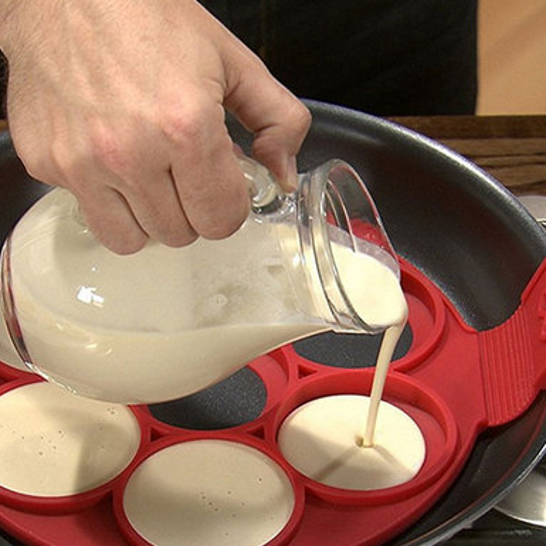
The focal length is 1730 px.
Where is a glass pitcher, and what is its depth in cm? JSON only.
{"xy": [196, 288], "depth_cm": 67.6}
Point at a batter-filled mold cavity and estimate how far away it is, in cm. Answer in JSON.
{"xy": [209, 505], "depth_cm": 75.0}
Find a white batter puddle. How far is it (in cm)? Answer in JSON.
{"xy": [51, 441], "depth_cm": 77.7}
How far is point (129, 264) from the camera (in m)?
0.679
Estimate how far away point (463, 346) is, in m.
0.834
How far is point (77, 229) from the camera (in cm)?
69.2
